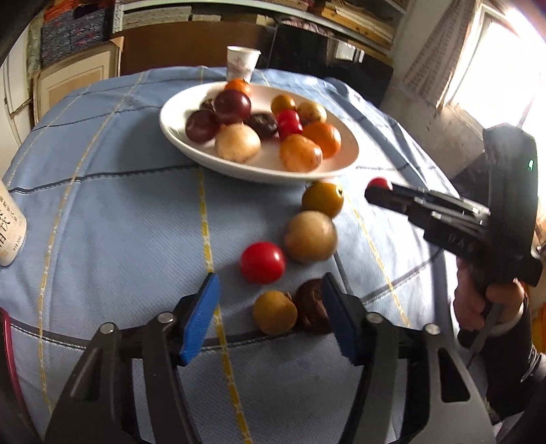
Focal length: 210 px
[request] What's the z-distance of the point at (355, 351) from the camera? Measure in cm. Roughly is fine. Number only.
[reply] 6
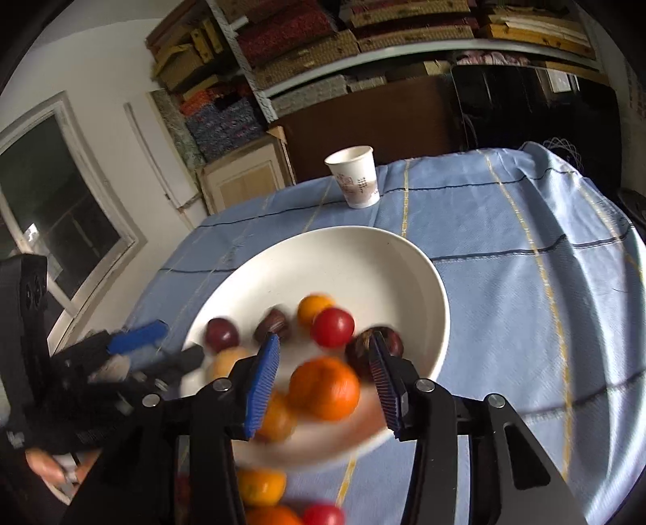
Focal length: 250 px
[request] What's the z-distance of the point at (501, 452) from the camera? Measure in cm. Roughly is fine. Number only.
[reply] 4
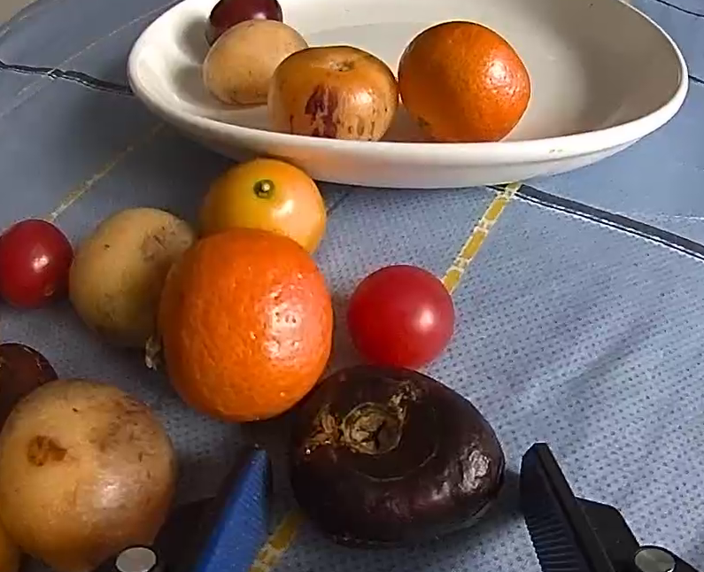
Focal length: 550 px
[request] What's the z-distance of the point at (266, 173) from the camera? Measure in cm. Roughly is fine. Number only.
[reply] 15
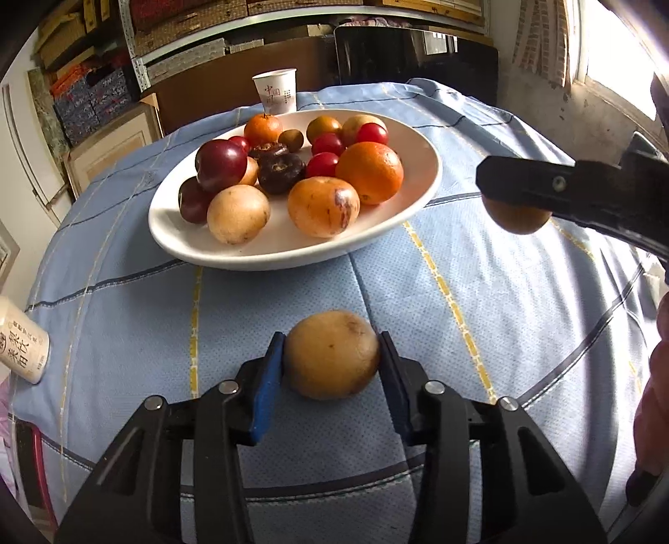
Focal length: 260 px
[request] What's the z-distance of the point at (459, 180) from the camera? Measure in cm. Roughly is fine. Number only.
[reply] 22
